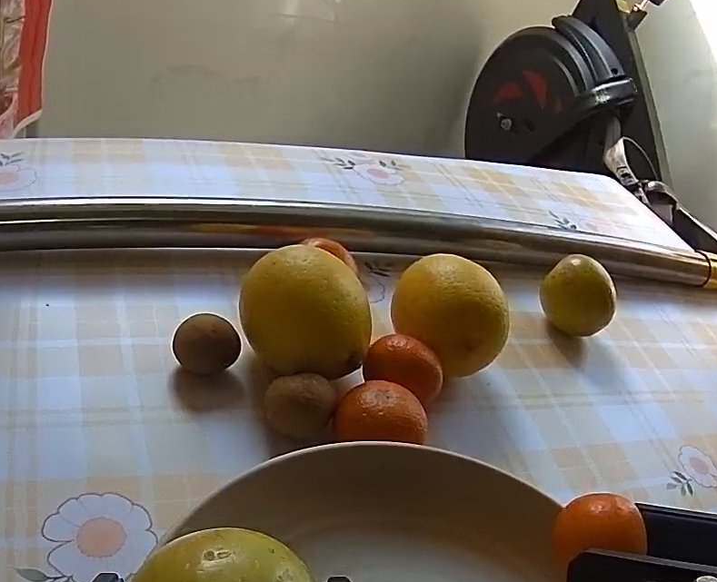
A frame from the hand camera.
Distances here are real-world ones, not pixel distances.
How far do you reckon point (198, 279) is from point (339, 81)?
128.6 centimeters

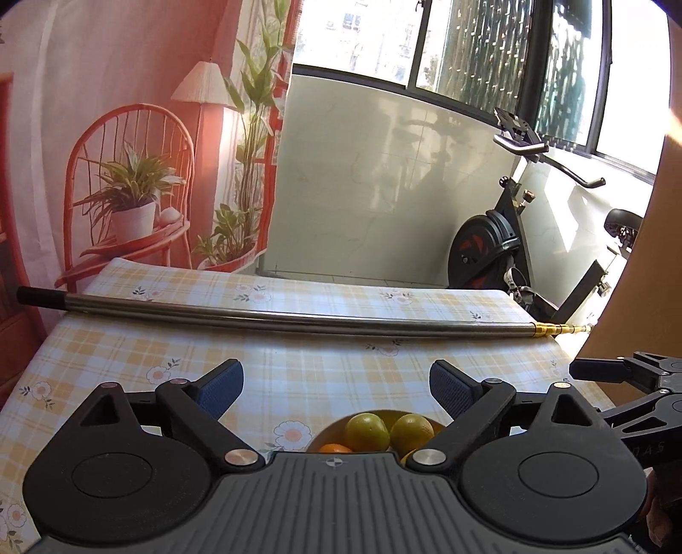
How far do you reckon point (183, 280) is from point (455, 197)?
147.1 centimeters

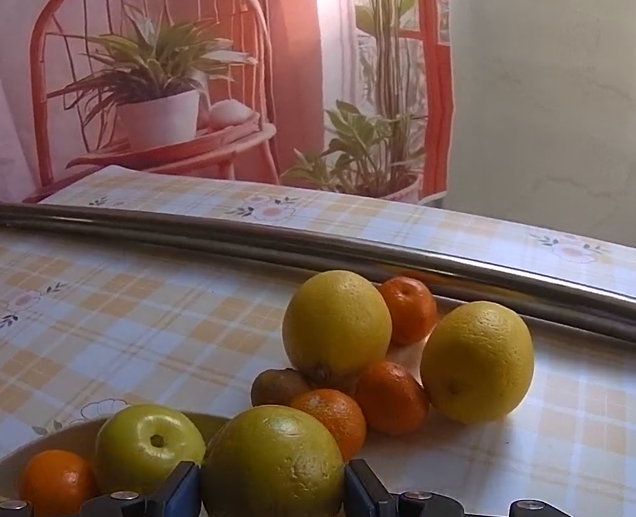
How far do you reckon point (370, 423) is from point (544, 375)?
11.2 centimeters

